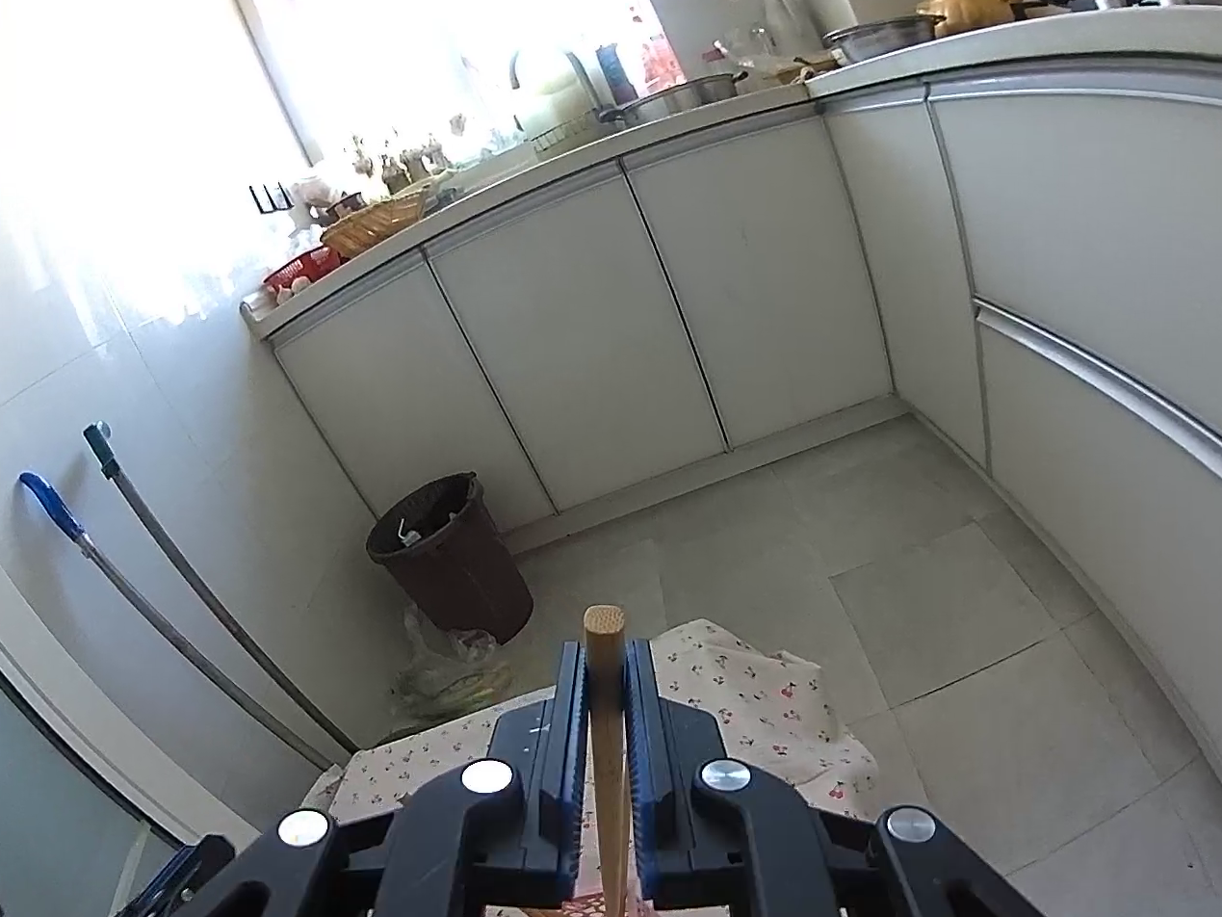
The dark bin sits 41.8 inches from the camera.
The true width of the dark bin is 8.4 inches.
